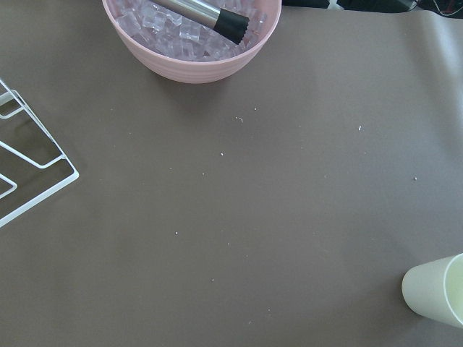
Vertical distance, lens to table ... 38.6 cm
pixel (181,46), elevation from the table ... 4.8 cm
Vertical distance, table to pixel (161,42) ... 4.9 cm
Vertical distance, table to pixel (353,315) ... 0.0 cm
